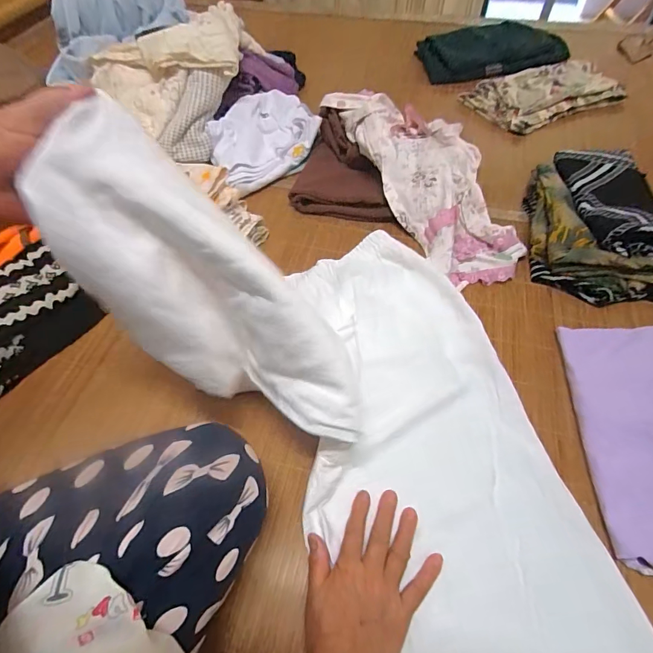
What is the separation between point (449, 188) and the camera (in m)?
0.649

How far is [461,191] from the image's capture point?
66.6 cm

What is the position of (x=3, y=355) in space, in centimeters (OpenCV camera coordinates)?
(-44.2, 4.0, 54.2)

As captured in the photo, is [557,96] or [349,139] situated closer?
[349,139]

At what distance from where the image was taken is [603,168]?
687mm

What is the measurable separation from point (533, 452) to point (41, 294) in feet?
2.277

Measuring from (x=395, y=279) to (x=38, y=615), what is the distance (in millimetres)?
533

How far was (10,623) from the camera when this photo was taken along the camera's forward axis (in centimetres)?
25.9

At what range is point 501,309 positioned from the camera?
597 mm

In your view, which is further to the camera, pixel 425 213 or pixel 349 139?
pixel 349 139

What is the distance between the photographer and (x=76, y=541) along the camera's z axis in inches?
11.76

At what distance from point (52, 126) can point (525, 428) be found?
0.538 m

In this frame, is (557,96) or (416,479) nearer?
(416,479)

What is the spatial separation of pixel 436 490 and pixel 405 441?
0.063 meters

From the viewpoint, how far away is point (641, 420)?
45.8 cm

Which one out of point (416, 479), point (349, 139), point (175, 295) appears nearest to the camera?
point (175, 295)

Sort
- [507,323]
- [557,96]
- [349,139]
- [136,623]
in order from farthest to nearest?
[557,96]
[349,139]
[507,323]
[136,623]

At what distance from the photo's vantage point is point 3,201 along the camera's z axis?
0.287 metres

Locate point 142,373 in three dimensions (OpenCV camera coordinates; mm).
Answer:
(-250, 63, 537)

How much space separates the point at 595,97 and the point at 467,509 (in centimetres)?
100.5

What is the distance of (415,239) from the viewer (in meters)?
0.691

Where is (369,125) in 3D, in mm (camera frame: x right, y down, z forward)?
(77, -365, 721)

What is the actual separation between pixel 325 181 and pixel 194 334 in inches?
18.59
